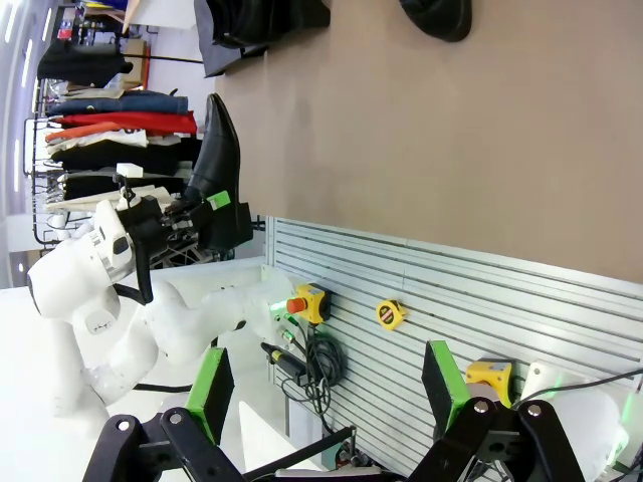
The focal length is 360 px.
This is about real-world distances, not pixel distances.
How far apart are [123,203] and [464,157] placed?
0.480 m

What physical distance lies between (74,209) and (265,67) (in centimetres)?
137.4

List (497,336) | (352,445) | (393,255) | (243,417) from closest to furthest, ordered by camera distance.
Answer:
(497,336) < (393,255) < (352,445) < (243,417)

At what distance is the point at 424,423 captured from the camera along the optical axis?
2.310ft

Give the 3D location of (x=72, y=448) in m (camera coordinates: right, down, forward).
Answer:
(-1.082, 0.863, 1.148)

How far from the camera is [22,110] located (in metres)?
4.490

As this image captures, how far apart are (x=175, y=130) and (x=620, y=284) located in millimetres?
1912

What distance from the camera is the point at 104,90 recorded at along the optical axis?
149.9 centimetres

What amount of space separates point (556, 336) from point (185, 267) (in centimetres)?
202.9

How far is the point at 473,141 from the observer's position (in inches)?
16.96

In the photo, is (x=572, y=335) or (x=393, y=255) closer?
(x=572, y=335)

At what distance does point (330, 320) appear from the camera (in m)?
0.912

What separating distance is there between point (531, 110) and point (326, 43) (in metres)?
0.415

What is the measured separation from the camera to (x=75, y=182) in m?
1.507

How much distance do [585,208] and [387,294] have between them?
1.570 feet

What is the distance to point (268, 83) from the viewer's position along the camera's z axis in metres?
0.775

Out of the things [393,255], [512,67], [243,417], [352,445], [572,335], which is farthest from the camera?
[243,417]

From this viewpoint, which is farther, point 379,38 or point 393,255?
point 393,255

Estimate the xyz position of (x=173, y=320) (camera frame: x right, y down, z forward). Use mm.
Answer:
(-347, 166, 795)

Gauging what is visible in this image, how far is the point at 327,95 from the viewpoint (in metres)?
0.632

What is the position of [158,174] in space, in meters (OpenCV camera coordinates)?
(-0.847, -0.388, 1.737)

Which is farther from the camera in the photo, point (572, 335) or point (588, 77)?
point (572, 335)

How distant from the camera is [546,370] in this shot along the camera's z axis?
0.491 m
